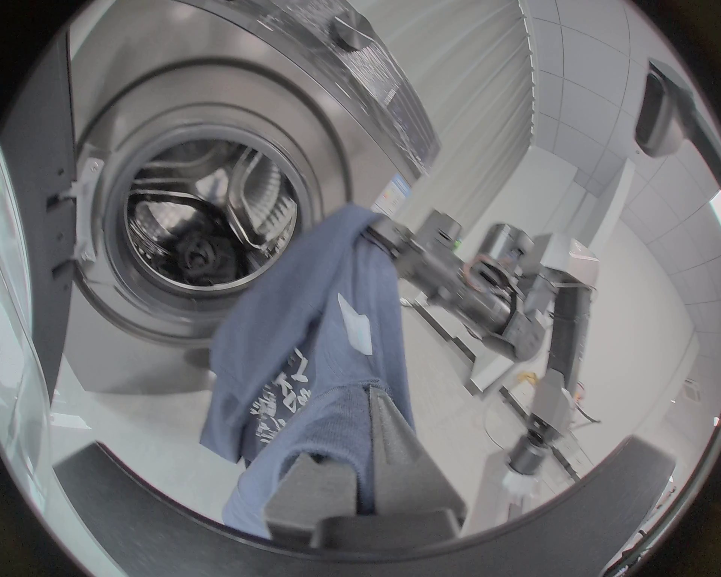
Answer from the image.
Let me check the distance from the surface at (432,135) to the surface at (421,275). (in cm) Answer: 31.1cm
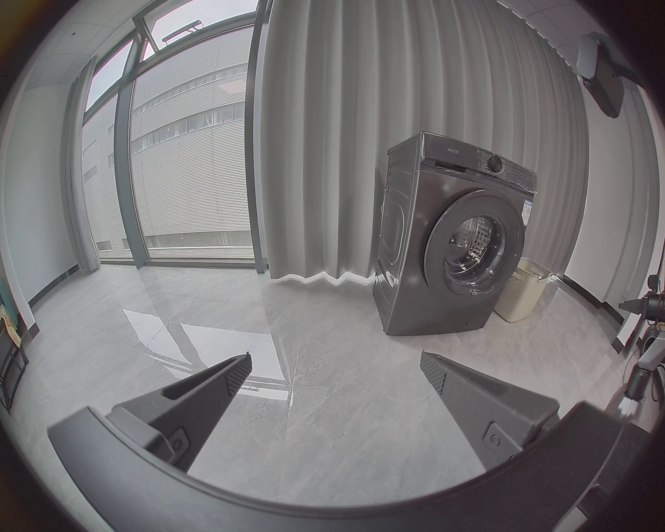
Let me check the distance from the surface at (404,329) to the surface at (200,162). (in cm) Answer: 172.3cm
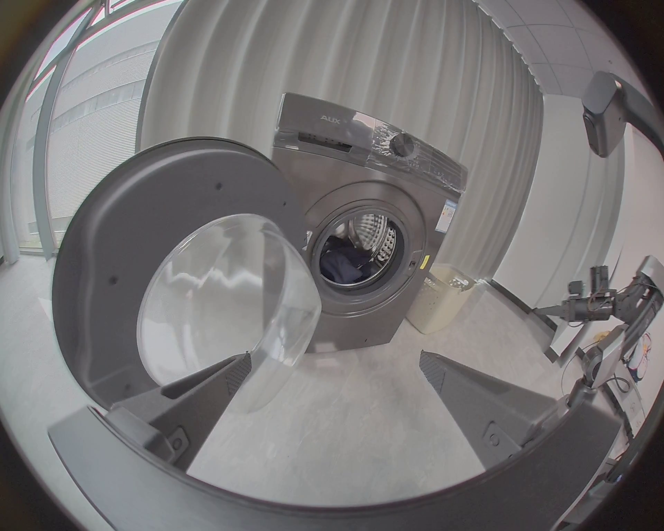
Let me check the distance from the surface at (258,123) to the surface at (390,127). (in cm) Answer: 64.7cm
